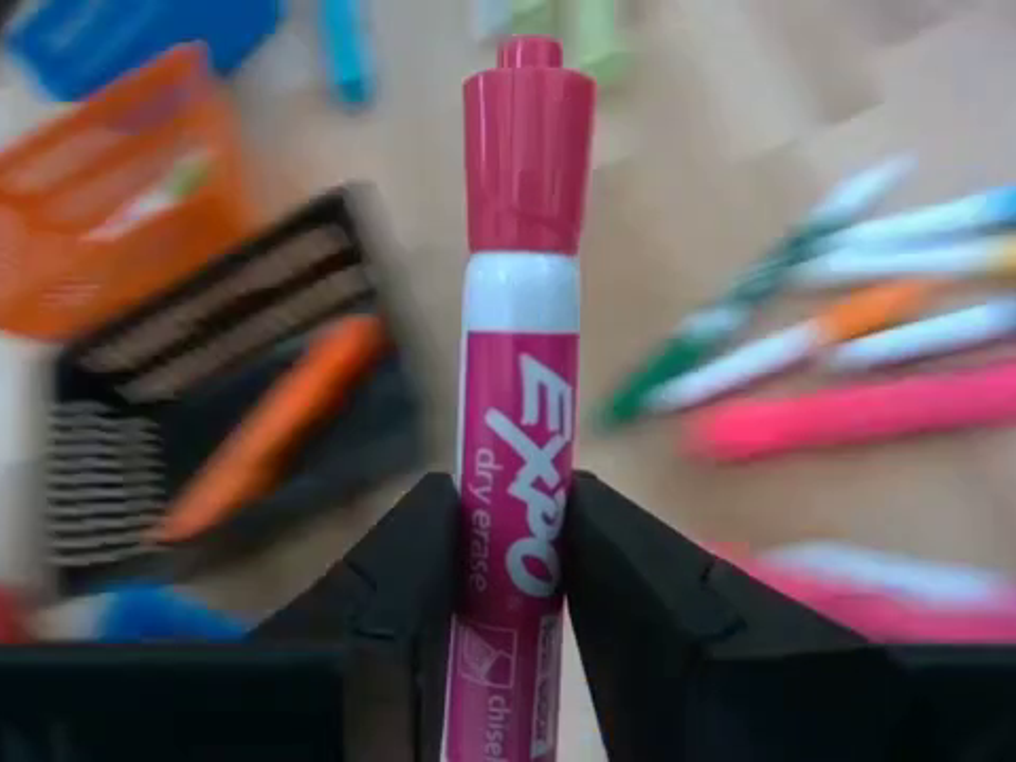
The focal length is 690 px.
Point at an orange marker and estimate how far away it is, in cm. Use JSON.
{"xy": [271, 424], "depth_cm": 27.2}
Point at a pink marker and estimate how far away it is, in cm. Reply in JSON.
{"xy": [517, 363], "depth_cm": 9.1}
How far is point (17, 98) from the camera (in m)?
0.505
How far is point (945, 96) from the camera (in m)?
0.252
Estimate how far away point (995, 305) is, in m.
0.207
